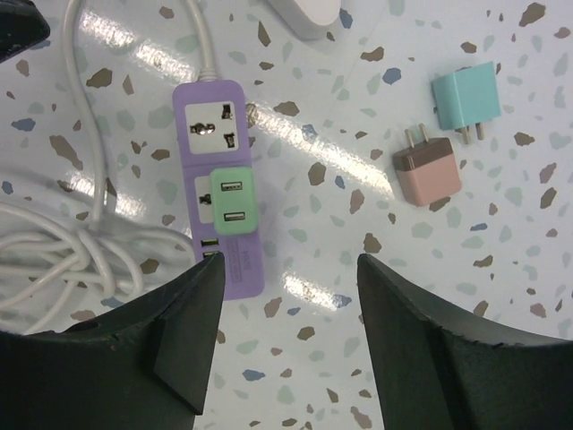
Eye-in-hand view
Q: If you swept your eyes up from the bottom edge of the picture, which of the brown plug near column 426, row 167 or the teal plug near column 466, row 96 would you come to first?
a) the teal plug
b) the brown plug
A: b)
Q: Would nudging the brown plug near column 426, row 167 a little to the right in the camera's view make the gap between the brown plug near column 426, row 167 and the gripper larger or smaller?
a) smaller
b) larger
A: b)
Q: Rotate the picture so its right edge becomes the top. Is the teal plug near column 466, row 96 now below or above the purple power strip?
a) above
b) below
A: a)
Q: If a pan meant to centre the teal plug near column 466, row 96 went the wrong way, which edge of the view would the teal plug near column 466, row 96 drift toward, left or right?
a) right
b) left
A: a)
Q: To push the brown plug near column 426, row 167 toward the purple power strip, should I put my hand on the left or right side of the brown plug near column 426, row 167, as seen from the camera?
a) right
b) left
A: a)
